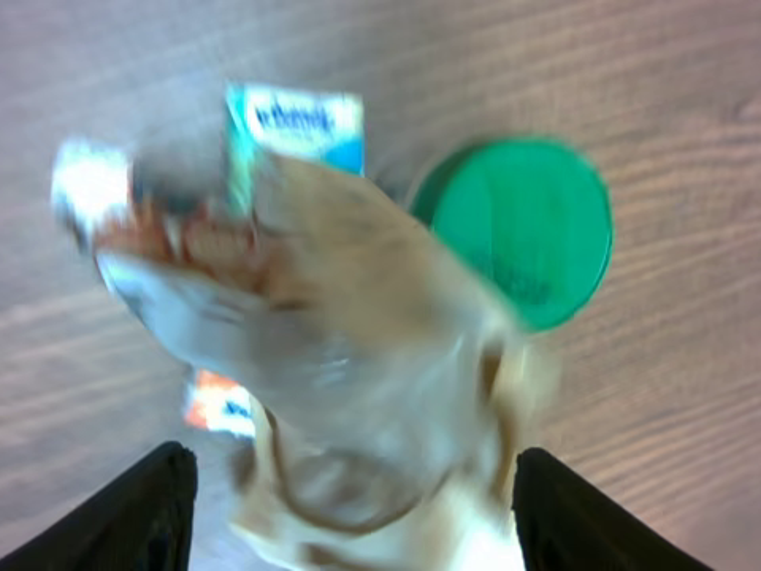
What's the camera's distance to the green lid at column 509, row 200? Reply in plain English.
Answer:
Looking through the camera, the green lid at column 509, row 200 is about 0.162m away.
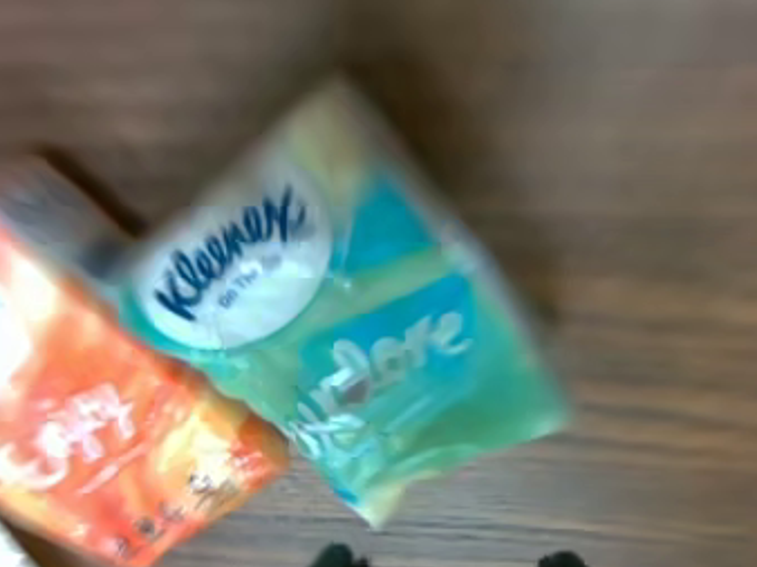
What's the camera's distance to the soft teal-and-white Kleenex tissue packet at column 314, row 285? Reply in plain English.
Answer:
Looking through the camera, the soft teal-and-white Kleenex tissue packet at column 314, row 285 is about 0.118m away.
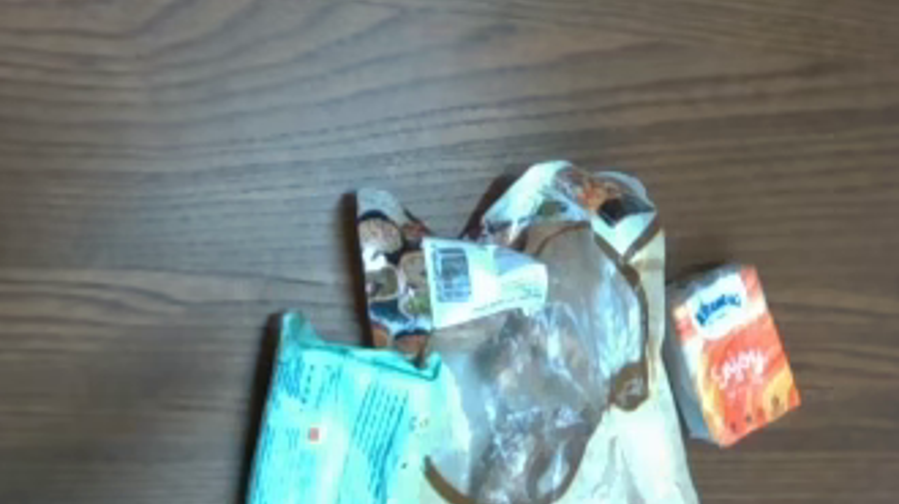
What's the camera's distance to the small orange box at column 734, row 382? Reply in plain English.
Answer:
Looking through the camera, the small orange box at column 734, row 382 is about 0.414m away.
